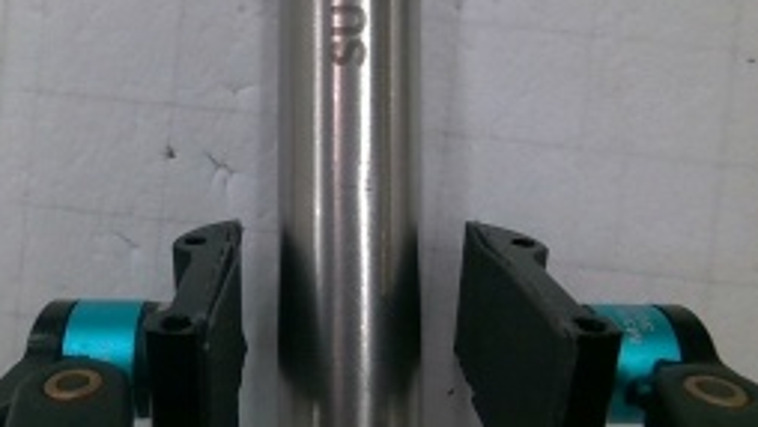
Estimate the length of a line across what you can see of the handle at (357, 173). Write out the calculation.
True span ~ 2.1 cm
Opposite edges: (282, 173), (416, 173)
Span in the image = 416 - 282 = 134 px
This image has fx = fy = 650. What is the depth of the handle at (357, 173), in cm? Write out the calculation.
Depth = focal length * true span / span in the image = 650 * 2.1 / 134 = 10.2 cm
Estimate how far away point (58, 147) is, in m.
0.114
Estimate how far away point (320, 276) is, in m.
0.098
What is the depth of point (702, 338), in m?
0.075
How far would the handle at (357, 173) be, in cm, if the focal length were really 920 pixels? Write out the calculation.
Depth = focal length * true span / span in the image = 920 * 2.1 / 134 = 14.4 cm
